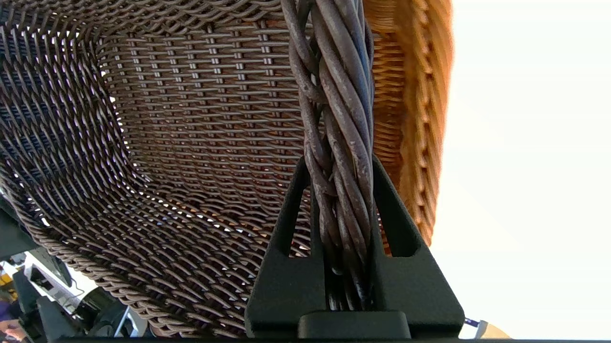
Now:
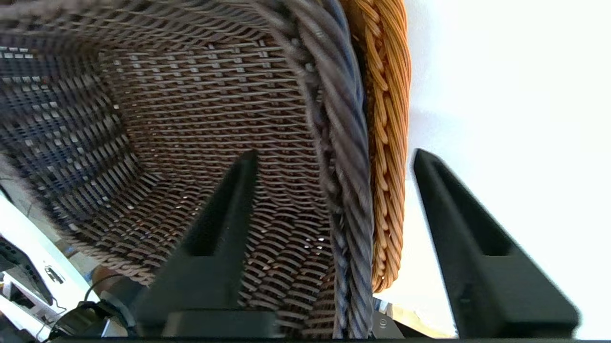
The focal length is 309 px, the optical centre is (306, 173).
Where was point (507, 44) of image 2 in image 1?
[538, 41]
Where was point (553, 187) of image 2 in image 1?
[578, 182]
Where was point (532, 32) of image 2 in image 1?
[564, 30]
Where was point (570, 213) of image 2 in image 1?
[594, 208]
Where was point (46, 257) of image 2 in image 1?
hidden
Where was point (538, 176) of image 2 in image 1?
[563, 171]
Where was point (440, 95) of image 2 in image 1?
[469, 89]
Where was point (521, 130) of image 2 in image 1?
[548, 126]
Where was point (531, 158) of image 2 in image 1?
[556, 153]
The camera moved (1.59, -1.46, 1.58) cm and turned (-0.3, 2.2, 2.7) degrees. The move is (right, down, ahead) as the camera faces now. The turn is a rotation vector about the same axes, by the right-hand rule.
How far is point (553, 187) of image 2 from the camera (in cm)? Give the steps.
In image 1: (578, 182)
Lens distortion: small
With the camera's turn undone = (578, 182) rotated by (0.3, -2.2, -2.7) degrees = (558, 168)
Disparity in y = 168 - 187 = -19 px
Pixels from centre = 168 - 173 = -5 px
Depth = (focal length * move down - pixels from centre * move ahead) / disparity = (309 * (-1.46) - (-5) * 1.58) / (-19) = (-451.14 - (-7.9)) / (-19) = -443.24 / (-19) = 23.3 cm
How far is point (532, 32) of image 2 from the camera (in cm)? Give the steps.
In image 1: (564, 30)
Lens distortion: small
With the camera's turn undone = (564, 30) rotated by (0.3, -2.2, -2.7) degrees = (538, 21)
Disparity in y = 21 - 32 = -11 px
Pixels from centre = 21 - 173 = -152 px
Depth = (focal length * move down - pixels from centre * move ahead) / disparity = (309 * (-1.46) - (-152) * 1.58) / (-11) = (-451.14 - (-240.16)) / (-11) = -210.98 / (-11) = 19.2 cm
